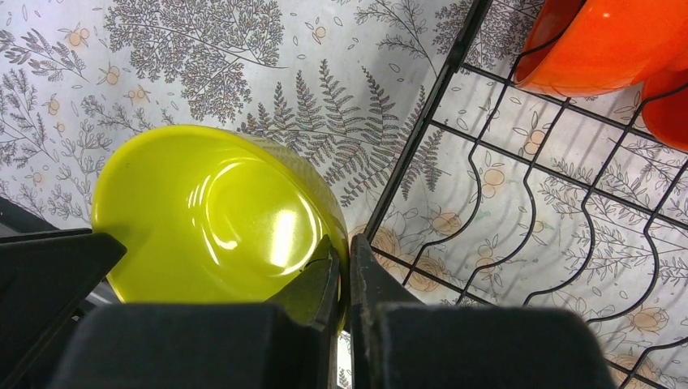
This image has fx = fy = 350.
How far forward of the tool tip is the orange bowl at (x=665, y=111), along the tool axis in mm? Don't use digits. sixty-two millimetres
From the camera, how far is the glossy orange-red bowl at (x=622, y=42) in mm? Don't use digits. one hundred twenty-seven millimetres
Looking at the gripper, is the glossy orange-red bowl at (x=622, y=42) off to its left or its right? right
The orange bowl at (x=665, y=111) sideways from the fingers: how far in mm? Don't use digits. right one hundred fifty-eight millimetres
